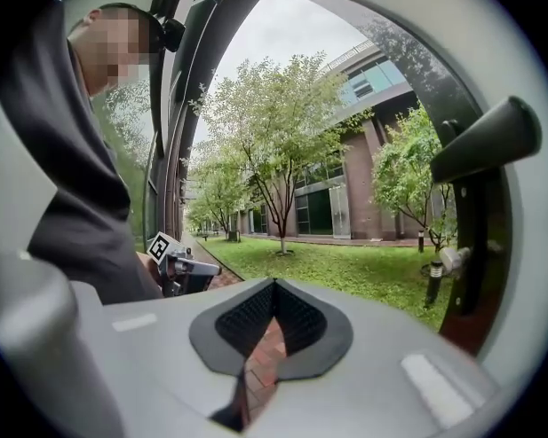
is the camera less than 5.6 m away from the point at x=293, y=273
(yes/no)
Yes.

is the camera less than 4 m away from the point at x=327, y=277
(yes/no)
Yes.

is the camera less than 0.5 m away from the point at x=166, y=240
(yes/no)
Yes.

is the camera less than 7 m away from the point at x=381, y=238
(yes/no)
Yes.

